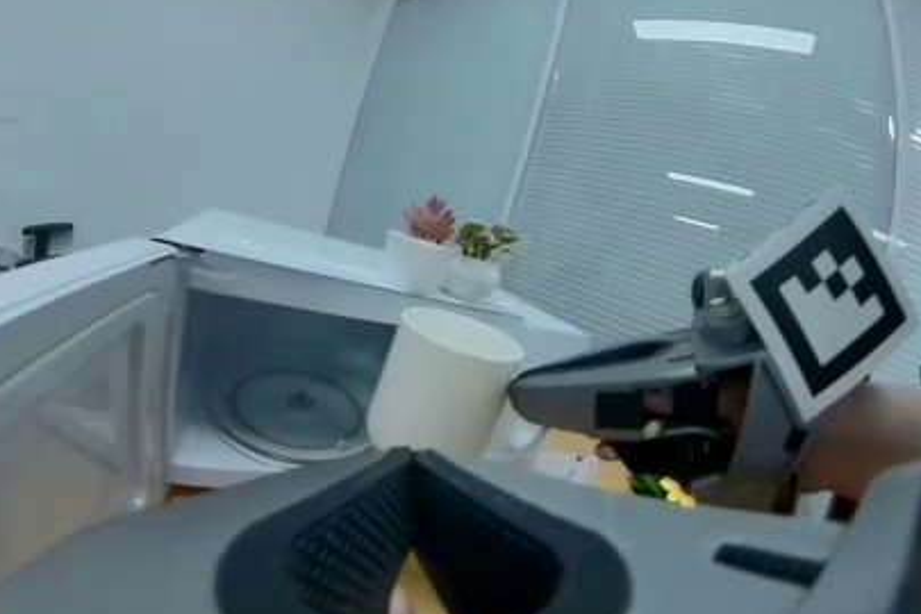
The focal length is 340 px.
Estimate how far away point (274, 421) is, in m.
0.377
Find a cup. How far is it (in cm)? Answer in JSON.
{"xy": [442, 394], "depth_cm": 18.2}
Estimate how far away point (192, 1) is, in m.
1.233
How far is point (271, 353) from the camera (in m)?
0.512
